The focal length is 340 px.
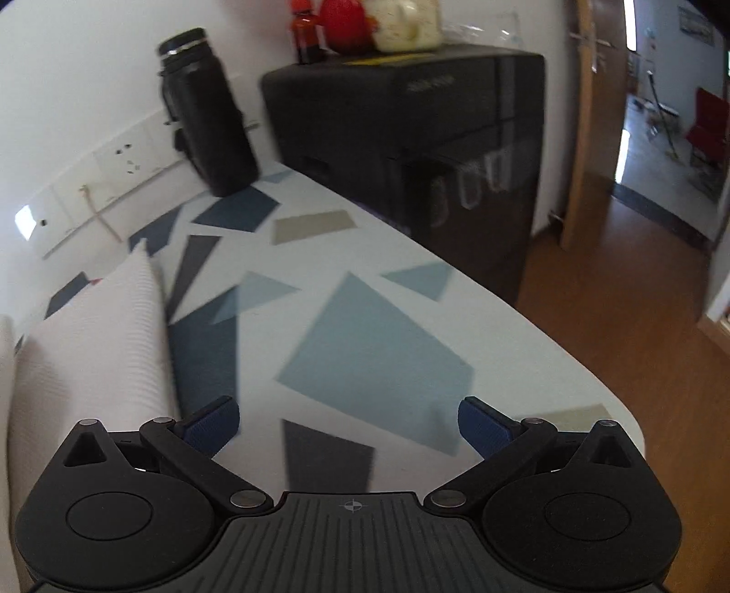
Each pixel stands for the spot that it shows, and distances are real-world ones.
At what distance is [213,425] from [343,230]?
0.254 metres

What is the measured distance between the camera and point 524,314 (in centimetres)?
111.0

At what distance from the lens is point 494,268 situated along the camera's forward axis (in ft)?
1.766

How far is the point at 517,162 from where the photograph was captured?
0.409m

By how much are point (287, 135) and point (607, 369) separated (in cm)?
114.4

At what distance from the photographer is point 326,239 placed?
32.3cm

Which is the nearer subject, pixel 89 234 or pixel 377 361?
pixel 377 361

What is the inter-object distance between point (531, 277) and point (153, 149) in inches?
51.04

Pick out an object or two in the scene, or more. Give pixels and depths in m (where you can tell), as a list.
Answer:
- black cabinet (410, 137): 0.279 m
- open doorway (662, 114)
- table (365, 329): 0.242 m
- black bottle (207, 114): 0.359 m
- wooden floor (638, 319): 0.968 m

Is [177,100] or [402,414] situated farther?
[177,100]

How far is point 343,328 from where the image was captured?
0.810 feet

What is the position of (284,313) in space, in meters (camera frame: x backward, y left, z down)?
(-0.269, 0.051, -0.004)

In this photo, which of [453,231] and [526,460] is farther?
[453,231]

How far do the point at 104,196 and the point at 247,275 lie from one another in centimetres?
32.9

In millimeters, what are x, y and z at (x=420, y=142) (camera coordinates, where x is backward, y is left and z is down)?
(-288, -68, -167)

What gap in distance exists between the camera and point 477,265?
0.502 m

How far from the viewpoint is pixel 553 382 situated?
0.600 ft

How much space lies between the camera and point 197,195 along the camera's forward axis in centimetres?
48.5
